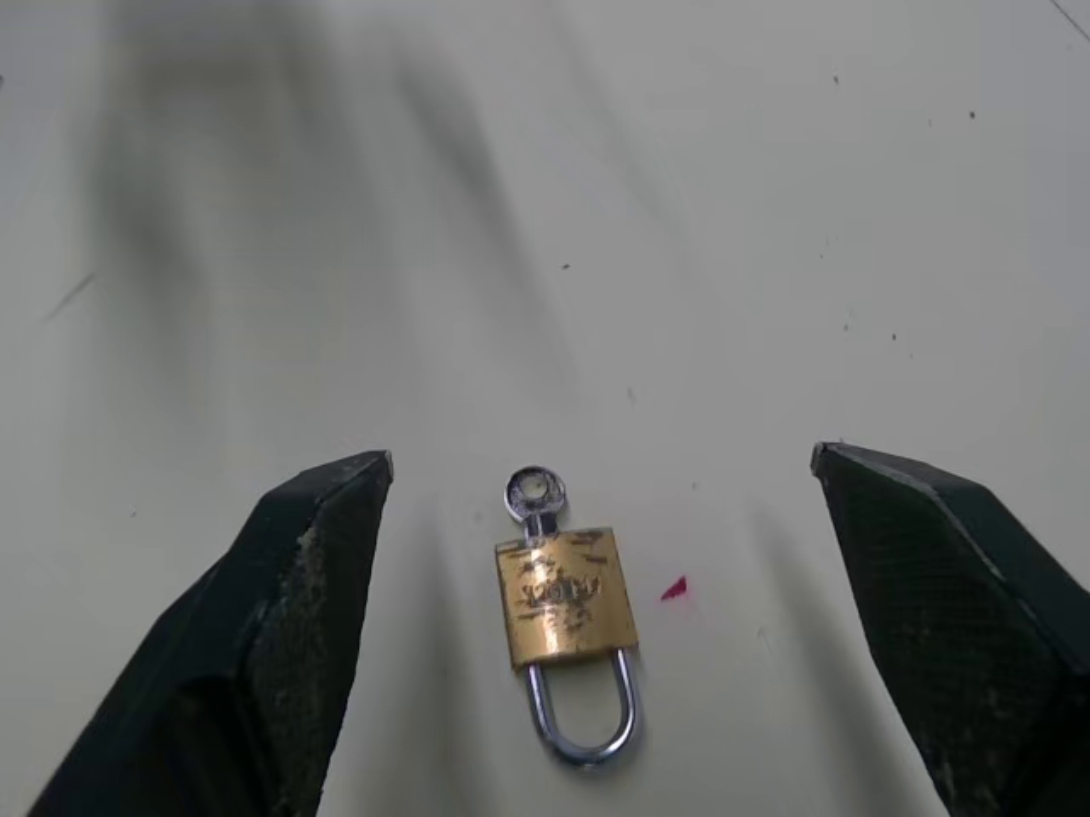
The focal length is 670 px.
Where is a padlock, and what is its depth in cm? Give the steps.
Position in the image: (562, 579)
Edge pixels: (547, 471), (592, 767)
Span in pixels = sqrt((592 - 547)^2 + (767 - 471)^2) = 299 px
Physical span: about 5.8 cm
Distance from the camera = focal length * physical span / span in pixels = 670 * 5.8 / 299 = 13.0 cm
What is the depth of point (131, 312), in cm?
15.7
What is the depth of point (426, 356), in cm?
15.8
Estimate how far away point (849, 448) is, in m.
0.098
